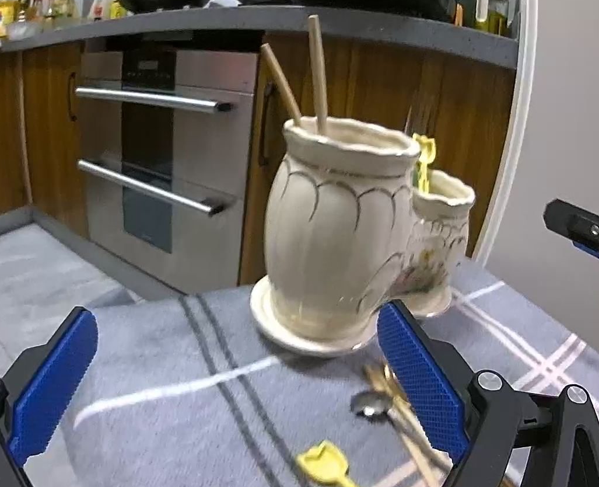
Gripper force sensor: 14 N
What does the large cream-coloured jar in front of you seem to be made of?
It seems to be made of glazed ceramic.
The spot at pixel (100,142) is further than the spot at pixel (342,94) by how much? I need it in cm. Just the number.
29.7
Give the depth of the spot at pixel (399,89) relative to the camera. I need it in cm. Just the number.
50.7
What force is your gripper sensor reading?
My gripper force sensor is reading 14 N.
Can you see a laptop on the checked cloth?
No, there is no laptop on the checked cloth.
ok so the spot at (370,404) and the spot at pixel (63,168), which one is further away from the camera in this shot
spot at pixel (63,168)
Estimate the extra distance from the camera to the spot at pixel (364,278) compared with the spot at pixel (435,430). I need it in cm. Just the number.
13.2
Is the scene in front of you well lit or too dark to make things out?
The scene is well lit, and things are easy to make out.
